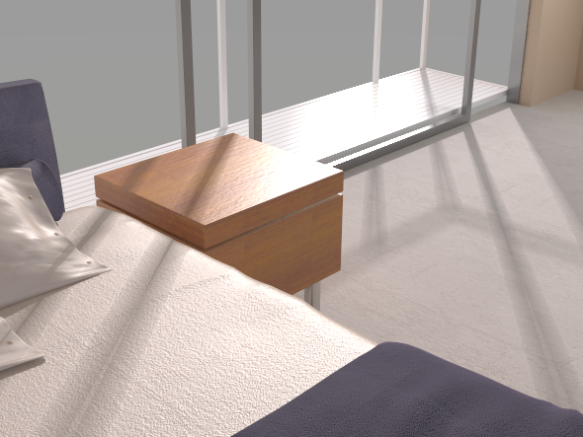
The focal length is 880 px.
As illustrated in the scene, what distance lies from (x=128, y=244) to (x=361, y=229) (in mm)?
1624

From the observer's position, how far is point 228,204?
107 inches

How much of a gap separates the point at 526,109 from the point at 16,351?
426cm

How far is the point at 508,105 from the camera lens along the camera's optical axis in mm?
5594

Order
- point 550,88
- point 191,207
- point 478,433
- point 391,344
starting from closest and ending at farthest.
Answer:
point 478,433 < point 391,344 < point 191,207 < point 550,88

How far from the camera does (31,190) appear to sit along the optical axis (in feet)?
7.97

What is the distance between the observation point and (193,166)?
119 inches

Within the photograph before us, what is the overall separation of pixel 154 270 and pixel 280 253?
64 cm

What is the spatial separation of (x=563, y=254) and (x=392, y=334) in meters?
1.01

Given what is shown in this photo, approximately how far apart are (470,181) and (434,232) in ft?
2.17

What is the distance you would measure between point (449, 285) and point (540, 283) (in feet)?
1.19

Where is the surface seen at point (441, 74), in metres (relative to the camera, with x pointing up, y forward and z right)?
(0.99, 5.97, 1.03)

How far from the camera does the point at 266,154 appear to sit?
3.13 meters

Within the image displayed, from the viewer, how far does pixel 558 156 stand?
4.75 meters

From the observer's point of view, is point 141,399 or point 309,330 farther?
point 309,330

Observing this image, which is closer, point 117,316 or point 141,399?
point 141,399

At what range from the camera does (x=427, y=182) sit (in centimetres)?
438

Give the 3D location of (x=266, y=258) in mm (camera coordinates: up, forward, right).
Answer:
(-130, 2830, -81)

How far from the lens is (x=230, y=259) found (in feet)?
8.88

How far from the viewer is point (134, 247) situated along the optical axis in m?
2.43

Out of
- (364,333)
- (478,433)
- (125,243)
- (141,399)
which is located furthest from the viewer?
(364,333)

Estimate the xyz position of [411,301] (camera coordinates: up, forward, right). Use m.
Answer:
(-0.31, 3.31, 0.45)

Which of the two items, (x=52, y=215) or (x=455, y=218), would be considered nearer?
(x=52, y=215)
